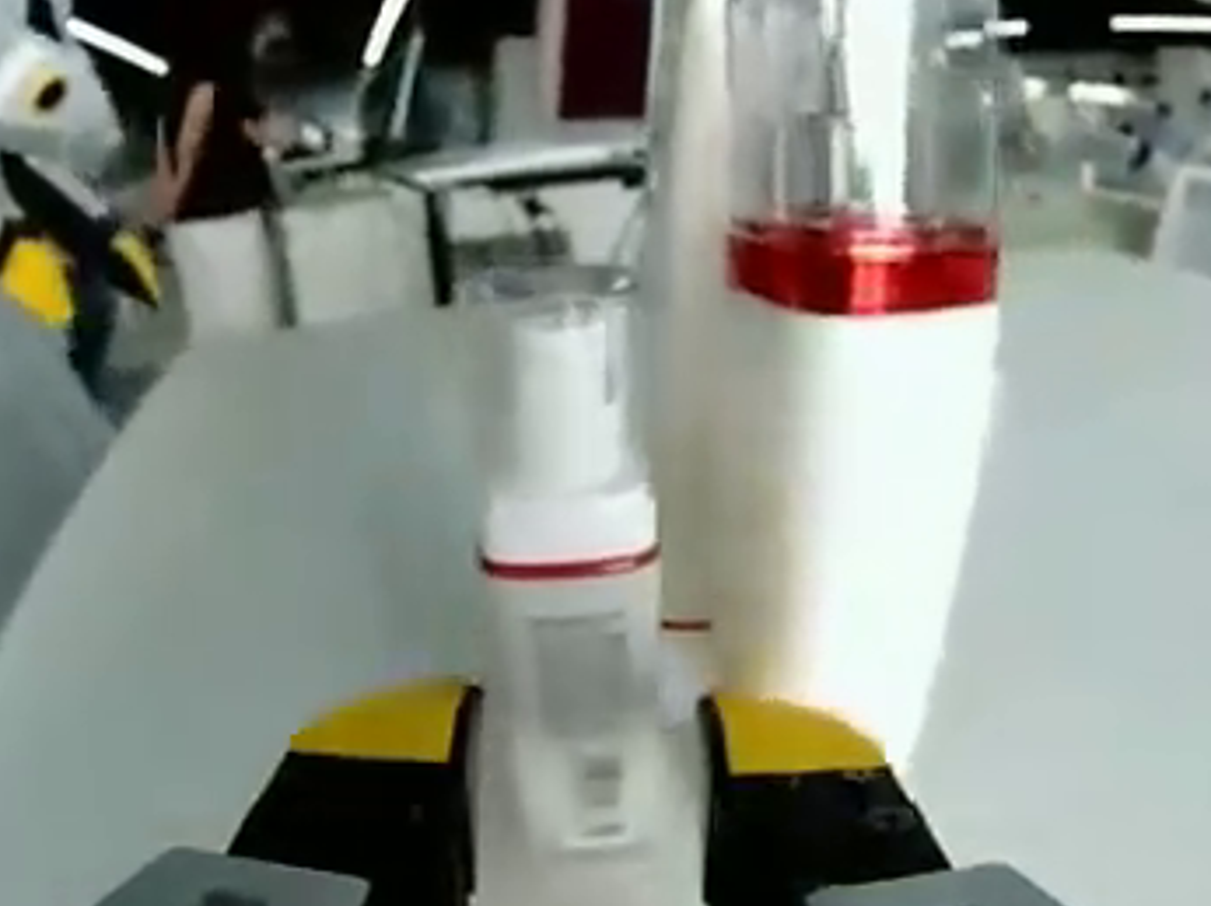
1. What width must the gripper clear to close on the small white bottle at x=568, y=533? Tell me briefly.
About 2.6 centimetres.
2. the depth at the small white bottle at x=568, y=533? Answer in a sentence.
That's 10.7 centimetres.
